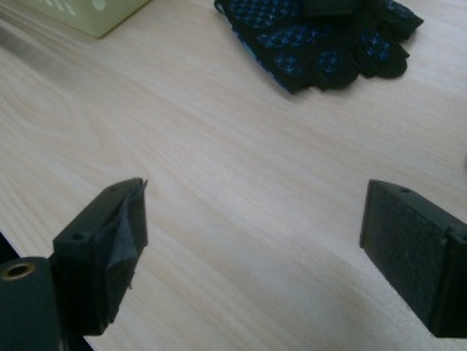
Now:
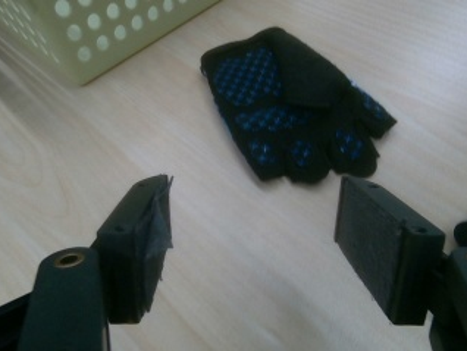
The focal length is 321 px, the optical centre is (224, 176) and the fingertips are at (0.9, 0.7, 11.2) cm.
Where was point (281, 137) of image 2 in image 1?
[305, 50]
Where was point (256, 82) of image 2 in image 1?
[272, 6]
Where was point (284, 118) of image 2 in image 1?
[305, 33]
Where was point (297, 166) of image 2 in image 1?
[325, 73]
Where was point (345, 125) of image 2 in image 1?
[370, 29]
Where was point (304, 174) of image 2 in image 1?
[333, 81]
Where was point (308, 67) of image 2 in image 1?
out of view
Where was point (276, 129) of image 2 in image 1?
[299, 44]
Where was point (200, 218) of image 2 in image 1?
[236, 134]
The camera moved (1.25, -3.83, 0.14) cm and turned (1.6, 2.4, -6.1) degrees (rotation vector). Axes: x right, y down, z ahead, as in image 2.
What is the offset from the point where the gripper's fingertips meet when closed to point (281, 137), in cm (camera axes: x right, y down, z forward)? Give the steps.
Match in image 1: (305, 50)
Lens distortion: small
With the camera's turn undone = (305, 50) rotated by (-1.6, -2.4, 6.1) degrees = (302, 70)
Shift in y = 70 − 137 = -67 px
Pixels from centre = 70 − 176 = -106 px
Depth = (focal length × move down − pixels from centre × move ahead) ÷ shift = (321 × (-3.83) − (-106) × 0.14) ÷ (-67) = (-1229.43 − (-14.84)) ÷ (-67) = -1214.59 ÷ (-67) = 18.1 cm
Right of the camera = (x − centre x) × depth ÷ focal length = (281 − 224) × 18.1 ÷ 321 = 3.2 cm
Down from the camera = (y − centre y) × depth ÷ focal length = (137 − 176) × 18.1 ÷ 321 = -2.2 cm
From the fingertips = (right, down, depth) − fingertips = (3.2, -2.2, 18.1) − (0.9, 0.7, 11.2) = (2.3, -2.9, 6.9) cm
Between the fingers? no
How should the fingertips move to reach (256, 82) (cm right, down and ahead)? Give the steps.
Match in image 1: (272, 6)
Lens distortion: small
With the camera's turn undone = (272, 6) rotated by (-1.6, -2.4, 6.1) degrees = (275, 24)
Shift in y = 24 − 82 = -58 px
Pixels from centre = 24 − 176 = -152 px
Depth = (focal length × move down − pixels from centre × move ahead) ÷ shift = (321 × (-3.83) − (-152) × 0.14) ÷ (-58) = (-1229.43 − (-21.28)) ÷ (-58) = -1208.15 ÷ (-58) = 20.8 cm
Right of the camera = (x − centre x) × depth ÷ focal length = (256 − 224) × 20.8 ÷ 321 = 2.1 cm
Down from the camera = (y − centre y) × depth ÷ focal length = (82 − 176) × 20.8 ÷ 321 = -6.1 cm
From the fingertips = (right, down, depth) − fingertips = (2.1, -6.1, 20.8) − (0.9, 0.7, 11.2) = (1.2, -6.8, 9.6) cm
Between the fingers? no
